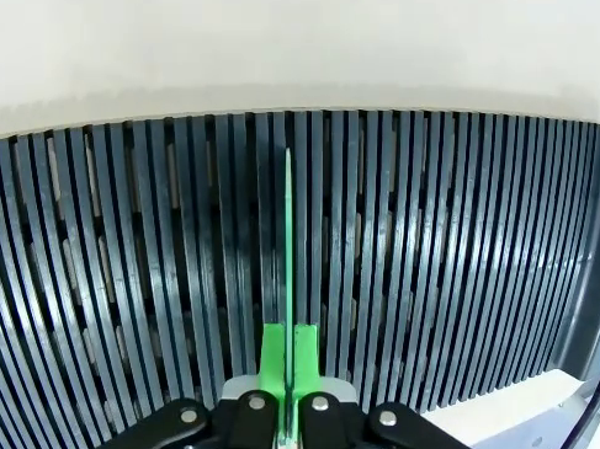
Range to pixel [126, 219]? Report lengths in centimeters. Approx. 16.7 cm
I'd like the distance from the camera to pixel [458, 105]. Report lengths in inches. Approx. 8.5 in
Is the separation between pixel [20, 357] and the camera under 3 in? No
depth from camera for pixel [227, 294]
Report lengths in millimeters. Approx. 190 mm
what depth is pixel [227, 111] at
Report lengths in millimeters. Approx. 175 mm
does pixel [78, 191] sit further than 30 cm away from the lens No
